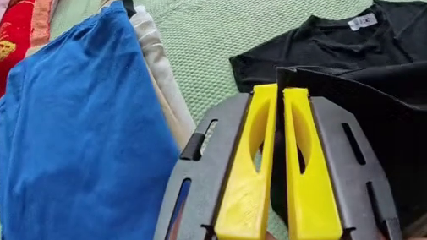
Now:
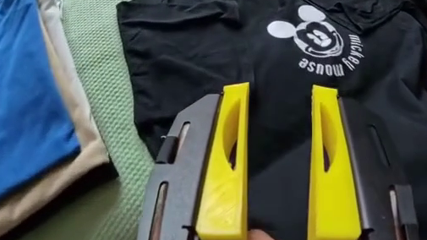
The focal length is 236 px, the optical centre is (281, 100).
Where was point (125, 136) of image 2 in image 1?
hidden
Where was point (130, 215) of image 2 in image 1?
out of view
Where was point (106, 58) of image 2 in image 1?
hidden
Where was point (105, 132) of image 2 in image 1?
hidden
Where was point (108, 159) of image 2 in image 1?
out of view
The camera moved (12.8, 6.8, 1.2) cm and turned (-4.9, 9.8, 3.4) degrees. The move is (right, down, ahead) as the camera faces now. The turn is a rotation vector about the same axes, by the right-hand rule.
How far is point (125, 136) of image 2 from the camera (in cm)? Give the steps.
In image 1: hidden, so can't triangulate
Estimated depth ≈ 25.3 cm
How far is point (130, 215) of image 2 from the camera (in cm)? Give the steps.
In image 1: out of view, so can't triangulate
Estimated depth ≈ 22.0 cm
